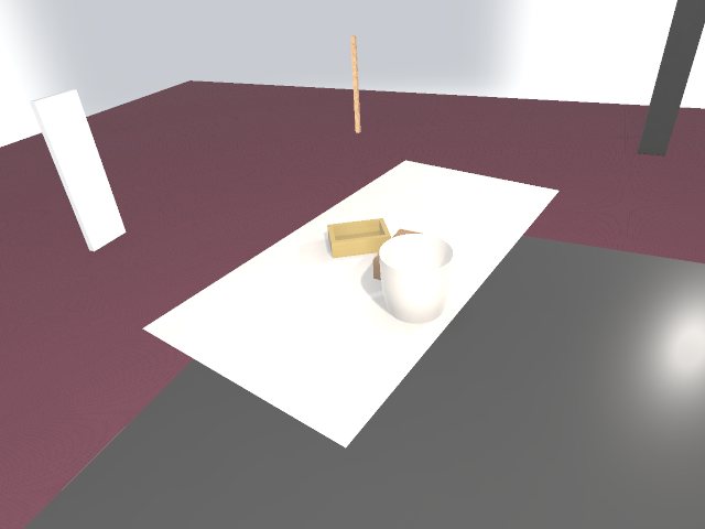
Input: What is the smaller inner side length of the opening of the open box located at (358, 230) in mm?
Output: 49
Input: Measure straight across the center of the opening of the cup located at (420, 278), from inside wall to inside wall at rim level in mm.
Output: 92
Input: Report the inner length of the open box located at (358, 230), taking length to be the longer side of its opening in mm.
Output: 80
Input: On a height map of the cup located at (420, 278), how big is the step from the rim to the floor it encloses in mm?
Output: 80
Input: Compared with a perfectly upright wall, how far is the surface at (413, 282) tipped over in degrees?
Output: 1
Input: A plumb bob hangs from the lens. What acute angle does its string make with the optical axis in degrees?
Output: 57
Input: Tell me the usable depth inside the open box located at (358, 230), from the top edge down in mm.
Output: 20
